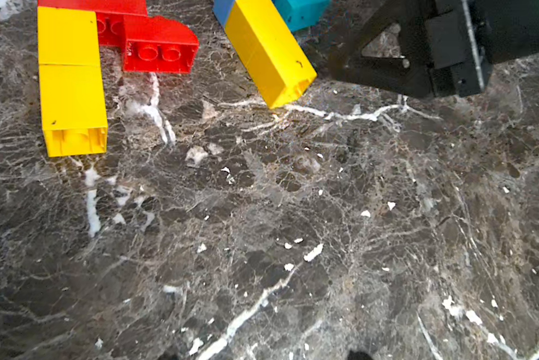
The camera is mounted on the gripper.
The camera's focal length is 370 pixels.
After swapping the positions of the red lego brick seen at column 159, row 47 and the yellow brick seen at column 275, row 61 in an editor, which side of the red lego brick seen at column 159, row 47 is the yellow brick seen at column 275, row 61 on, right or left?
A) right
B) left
B) left

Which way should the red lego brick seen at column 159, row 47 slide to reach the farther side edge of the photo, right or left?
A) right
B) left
A) right

